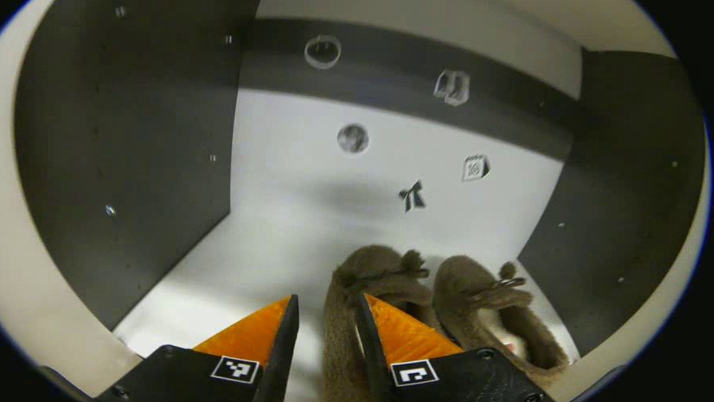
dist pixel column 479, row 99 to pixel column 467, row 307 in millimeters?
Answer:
251
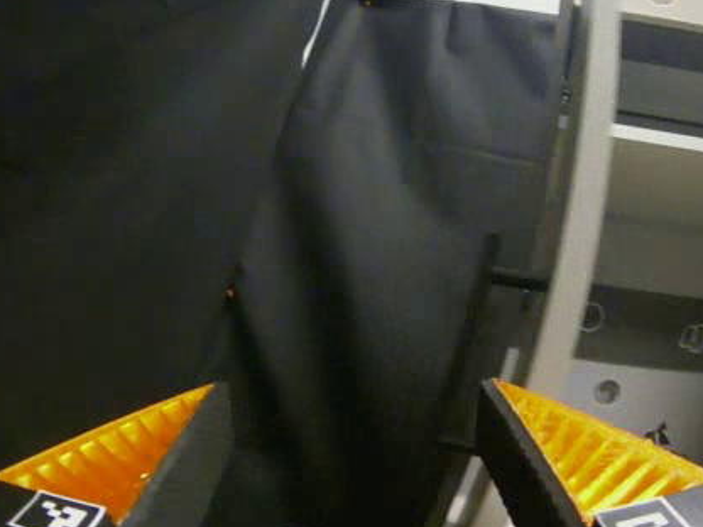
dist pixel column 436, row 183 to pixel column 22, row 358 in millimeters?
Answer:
745
